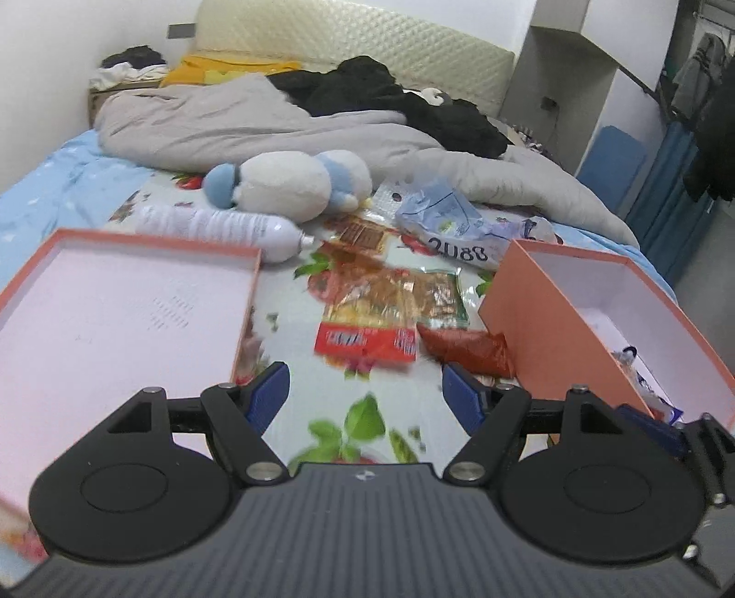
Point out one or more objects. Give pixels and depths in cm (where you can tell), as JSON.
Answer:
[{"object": "crumpled blue-white bag", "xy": [455, 225], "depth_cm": 58.1}, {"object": "box lid", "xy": [128, 313], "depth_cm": 30.9}, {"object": "plush toy", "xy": [290, 184], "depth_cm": 42.2}, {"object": "orange box", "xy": [542, 313], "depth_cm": 33.9}, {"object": "clear orange-and-green packet", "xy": [443, 299]}, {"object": "dark red pouch", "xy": [463, 348], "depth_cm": 35.7}]

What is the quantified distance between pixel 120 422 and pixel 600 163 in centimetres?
216.8

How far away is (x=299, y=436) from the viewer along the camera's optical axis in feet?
0.877

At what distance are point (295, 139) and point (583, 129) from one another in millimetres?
1915

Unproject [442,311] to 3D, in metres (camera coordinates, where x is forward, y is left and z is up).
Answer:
(0.428, -0.094, -0.027)

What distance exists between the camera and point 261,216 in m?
0.413

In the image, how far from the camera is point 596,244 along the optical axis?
0.795 metres

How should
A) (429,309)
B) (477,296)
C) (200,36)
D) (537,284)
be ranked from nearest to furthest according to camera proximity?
(537,284) → (429,309) → (477,296) → (200,36)

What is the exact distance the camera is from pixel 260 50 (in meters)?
1.440

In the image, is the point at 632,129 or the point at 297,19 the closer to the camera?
the point at 297,19

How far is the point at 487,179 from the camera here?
733 millimetres

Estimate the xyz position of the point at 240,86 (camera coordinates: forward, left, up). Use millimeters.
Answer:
(854, 383, 609)

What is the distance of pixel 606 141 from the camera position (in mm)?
1484

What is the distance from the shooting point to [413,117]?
862mm

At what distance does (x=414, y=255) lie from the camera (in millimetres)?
523

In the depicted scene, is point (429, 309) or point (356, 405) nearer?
point (356, 405)

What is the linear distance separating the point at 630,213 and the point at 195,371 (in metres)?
2.795

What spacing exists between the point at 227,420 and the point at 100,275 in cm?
39.7
